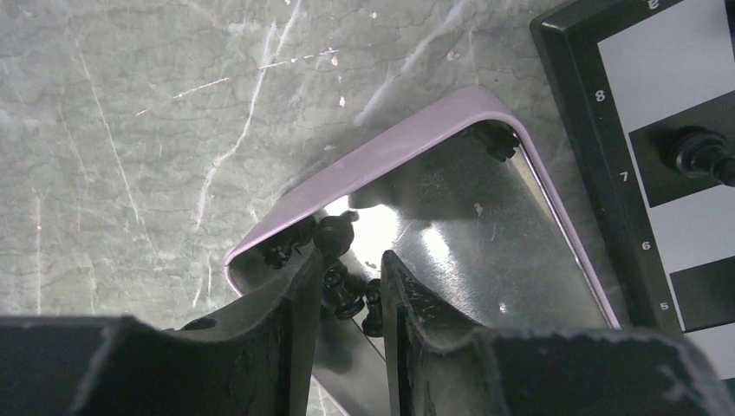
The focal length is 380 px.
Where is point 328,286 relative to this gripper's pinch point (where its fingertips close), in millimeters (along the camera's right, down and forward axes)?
(-13, 21, 39)

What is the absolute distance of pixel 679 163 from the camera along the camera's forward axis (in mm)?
125

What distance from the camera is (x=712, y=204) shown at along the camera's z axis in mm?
133

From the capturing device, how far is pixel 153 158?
0.595 feet

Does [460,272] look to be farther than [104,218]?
No

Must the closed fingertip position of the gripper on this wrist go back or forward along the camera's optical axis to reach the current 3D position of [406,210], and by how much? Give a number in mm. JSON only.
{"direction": "forward", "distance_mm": 20}

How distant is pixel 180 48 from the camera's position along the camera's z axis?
0.511 ft

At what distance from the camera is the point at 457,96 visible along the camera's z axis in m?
0.14

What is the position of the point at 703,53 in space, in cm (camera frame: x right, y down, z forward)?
(10.3, -4.8, 11.4)

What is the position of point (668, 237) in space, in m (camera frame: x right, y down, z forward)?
(0.115, 0.010, 0.141)

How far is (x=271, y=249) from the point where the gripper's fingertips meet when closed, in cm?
3.5

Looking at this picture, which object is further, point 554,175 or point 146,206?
point 146,206

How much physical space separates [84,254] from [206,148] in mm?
115

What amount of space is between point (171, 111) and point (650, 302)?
0.22 m

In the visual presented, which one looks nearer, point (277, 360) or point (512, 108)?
point (277, 360)

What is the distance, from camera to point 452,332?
7.0cm

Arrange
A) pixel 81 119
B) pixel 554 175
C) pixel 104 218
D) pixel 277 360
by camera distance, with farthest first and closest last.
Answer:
pixel 104 218, pixel 81 119, pixel 554 175, pixel 277 360

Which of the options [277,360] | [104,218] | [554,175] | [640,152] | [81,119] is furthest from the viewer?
[104,218]

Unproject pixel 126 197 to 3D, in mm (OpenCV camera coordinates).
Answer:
(-125, -7, 194)

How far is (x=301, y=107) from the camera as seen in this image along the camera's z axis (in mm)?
159

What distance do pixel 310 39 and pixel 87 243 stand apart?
17.7 cm

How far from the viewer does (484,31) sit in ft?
0.44

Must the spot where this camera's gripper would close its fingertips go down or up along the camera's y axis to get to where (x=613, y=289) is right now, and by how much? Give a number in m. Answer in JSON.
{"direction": "down", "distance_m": 0.019}

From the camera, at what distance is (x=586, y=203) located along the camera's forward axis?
0.16 metres

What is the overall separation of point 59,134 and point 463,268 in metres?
0.21

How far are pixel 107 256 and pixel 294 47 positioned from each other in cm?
16.7

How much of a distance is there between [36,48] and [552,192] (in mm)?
221
